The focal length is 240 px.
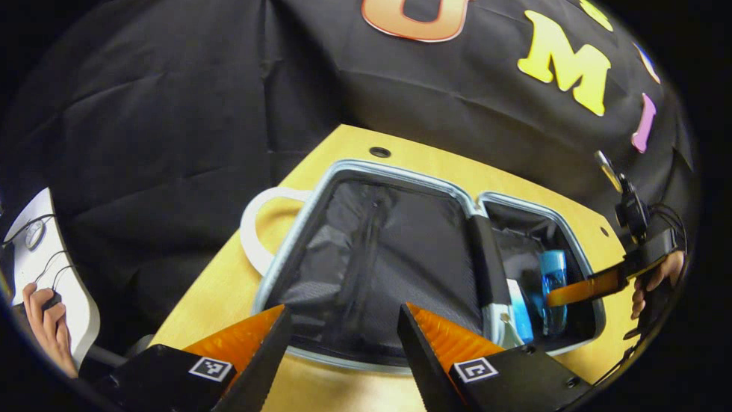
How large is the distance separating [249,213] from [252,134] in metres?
0.49

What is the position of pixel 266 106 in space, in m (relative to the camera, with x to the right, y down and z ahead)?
(-0.279, -0.324, 0.577)

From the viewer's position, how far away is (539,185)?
23.69 inches

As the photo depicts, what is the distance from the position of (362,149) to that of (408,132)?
0.18 metres

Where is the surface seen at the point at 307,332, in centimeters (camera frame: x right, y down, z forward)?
(-4.6, 11.6, 16.2)

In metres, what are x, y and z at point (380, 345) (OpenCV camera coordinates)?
(0.014, 0.129, 0.163)

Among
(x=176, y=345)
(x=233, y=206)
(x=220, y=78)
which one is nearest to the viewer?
(x=176, y=345)

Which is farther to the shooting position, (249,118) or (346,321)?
(249,118)

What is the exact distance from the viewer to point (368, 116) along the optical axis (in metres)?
0.60

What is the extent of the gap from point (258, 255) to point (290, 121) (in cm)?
55.5

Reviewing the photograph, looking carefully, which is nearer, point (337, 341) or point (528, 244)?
point (337, 341)

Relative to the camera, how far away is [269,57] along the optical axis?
0.48 metres

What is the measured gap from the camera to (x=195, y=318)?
0.513 ft

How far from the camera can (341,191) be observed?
30.5cm

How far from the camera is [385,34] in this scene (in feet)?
1.44

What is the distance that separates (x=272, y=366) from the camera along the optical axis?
0.09 meters

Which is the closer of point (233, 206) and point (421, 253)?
point (421, 253)

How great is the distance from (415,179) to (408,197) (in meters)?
0.04

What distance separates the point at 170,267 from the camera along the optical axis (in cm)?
57.9

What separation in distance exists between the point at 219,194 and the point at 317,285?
1.968 ft

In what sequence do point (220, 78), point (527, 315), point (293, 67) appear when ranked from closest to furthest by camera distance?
point (527, 315)
point (220, 78)
point (293, 67)

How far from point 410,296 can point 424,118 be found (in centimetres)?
53.2

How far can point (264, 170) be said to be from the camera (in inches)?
27.27
